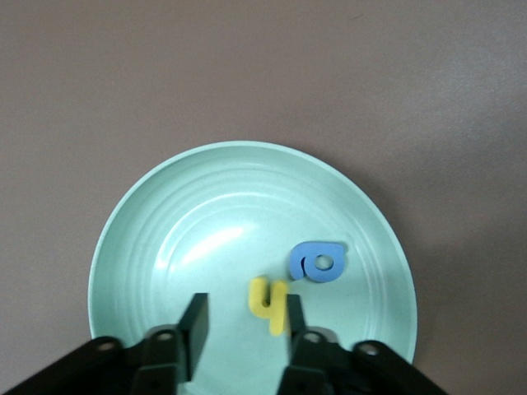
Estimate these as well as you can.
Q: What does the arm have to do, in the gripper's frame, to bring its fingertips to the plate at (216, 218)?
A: 23 millimeters left / 46 millimeters up / 54 millimeters forward
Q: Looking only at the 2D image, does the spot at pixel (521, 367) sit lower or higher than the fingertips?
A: Lower
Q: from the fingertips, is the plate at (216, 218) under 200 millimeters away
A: Yep
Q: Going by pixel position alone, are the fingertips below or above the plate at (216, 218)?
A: Below
